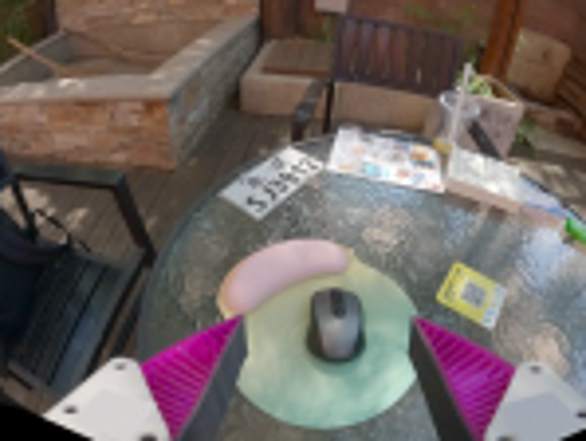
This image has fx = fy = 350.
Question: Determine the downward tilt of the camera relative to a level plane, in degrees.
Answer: 44

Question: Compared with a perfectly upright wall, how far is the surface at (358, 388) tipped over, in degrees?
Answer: 89

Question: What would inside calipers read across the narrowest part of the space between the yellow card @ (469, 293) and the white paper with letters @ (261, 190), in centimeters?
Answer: 26

